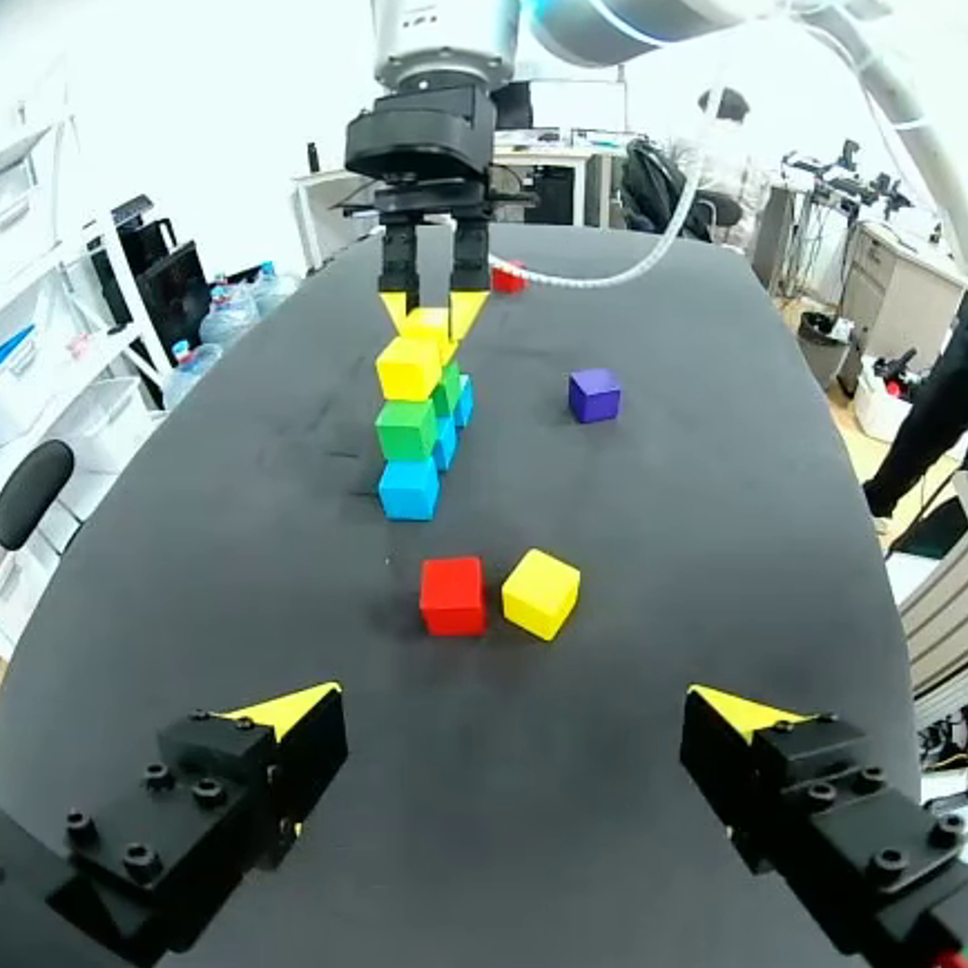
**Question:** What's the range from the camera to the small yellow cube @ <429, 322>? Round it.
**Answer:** approx. 29 centimeters

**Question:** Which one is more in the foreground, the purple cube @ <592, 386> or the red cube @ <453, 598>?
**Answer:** the red cube

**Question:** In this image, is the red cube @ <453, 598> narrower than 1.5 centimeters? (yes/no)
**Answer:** no

